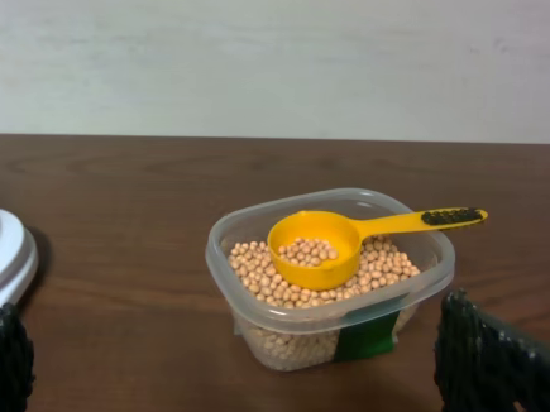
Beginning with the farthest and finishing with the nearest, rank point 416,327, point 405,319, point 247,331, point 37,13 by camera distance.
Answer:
point 37,13
point 416,327
point 405,319
point 247,331

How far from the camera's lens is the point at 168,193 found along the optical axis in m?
0.468

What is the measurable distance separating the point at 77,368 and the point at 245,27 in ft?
1.442

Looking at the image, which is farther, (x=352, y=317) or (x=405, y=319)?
(x=405, y=319)

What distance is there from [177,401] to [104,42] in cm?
47.1

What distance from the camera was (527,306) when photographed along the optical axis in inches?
13.63

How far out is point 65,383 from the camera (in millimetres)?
258

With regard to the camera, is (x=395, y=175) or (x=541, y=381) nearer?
(x=541, y=381)

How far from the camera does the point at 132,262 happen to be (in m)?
0.363

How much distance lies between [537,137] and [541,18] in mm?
164

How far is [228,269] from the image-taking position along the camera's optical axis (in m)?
0.257

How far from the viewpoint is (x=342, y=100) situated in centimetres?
58.4

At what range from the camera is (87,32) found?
517 millimetres

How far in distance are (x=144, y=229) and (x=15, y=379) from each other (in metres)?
0.332

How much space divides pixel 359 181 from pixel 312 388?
0.954 ft

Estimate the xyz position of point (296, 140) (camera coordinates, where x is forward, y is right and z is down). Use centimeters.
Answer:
(60.9, 2.9, -9.6)

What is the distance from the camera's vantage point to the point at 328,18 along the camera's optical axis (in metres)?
0.524

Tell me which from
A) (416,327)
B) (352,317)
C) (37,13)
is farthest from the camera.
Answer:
(37,13)

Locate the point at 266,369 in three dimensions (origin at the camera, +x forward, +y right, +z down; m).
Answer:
(0.280, -0.007, 0.111)

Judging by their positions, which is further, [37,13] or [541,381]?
[37,13]

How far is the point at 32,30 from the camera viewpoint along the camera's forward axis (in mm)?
513

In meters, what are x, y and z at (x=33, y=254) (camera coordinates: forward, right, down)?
(0.328, -0.207, 0.042)

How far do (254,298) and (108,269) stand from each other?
17.7cm
